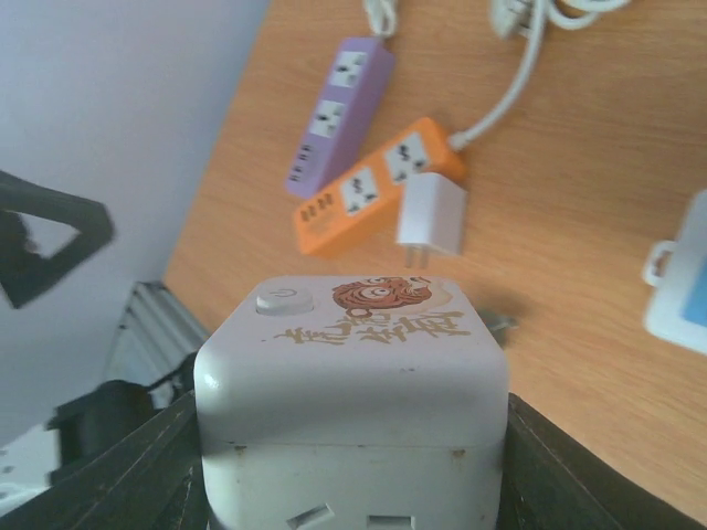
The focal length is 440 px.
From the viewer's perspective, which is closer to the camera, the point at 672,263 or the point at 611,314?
the point at 672,263

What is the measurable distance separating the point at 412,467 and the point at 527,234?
0.253 meters

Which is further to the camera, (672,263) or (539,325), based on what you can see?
(539,325)

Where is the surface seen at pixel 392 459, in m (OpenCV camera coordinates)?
(0.007, 0.033, 0.073)

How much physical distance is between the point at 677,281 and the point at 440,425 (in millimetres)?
204

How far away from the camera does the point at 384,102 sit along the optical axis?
0.406m

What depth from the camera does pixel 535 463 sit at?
0.234 ft

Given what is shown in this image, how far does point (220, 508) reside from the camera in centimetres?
7.8

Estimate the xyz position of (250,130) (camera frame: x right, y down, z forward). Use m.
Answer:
(-0.127, -0.166, 0.549)

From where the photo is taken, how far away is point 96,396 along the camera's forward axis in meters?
0.368

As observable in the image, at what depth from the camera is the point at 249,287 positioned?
0.488 meters

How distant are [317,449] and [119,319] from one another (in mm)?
697

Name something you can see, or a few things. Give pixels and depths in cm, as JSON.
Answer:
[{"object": "purple strip", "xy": [337, 116], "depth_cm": 39.9}, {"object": "white charger", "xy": [431, 215], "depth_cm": 29.4}, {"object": "orange strip", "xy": [376, 188], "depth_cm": 35.2}]

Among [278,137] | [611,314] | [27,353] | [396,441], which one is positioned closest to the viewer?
[396,441]

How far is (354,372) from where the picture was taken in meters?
0.072

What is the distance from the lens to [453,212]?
0.314m

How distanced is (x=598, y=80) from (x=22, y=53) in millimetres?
574

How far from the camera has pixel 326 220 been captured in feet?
1.254
